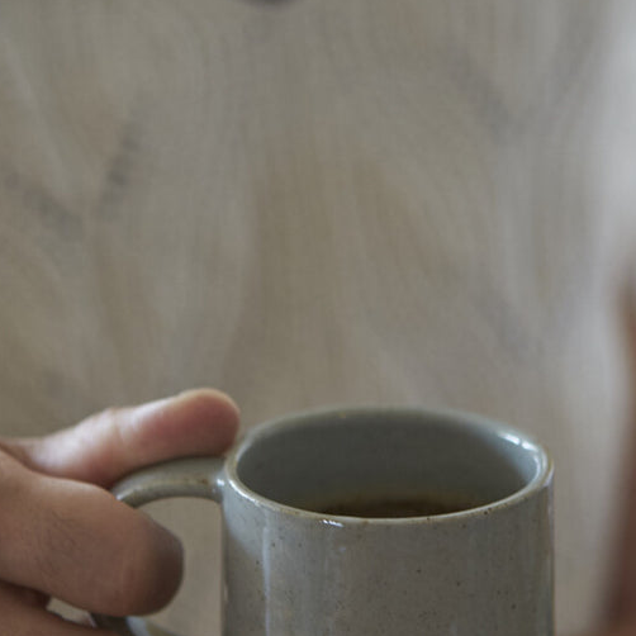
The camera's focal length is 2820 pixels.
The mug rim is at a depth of 67.1 cm.
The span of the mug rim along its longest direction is 7.6 cm.
